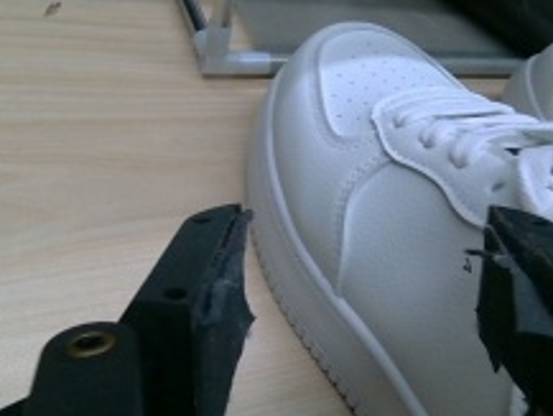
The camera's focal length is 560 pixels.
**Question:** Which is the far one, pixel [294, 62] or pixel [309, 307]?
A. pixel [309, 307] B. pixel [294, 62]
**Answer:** B

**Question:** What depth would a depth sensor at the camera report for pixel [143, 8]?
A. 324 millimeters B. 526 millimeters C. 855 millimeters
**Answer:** A

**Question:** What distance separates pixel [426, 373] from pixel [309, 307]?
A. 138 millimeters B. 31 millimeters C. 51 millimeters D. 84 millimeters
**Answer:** C

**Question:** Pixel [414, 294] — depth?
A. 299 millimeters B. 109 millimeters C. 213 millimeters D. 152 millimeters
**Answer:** D

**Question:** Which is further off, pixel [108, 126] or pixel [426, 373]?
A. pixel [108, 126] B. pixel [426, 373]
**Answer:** A

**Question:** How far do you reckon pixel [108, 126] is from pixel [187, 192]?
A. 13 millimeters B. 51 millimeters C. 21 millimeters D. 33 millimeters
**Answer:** B

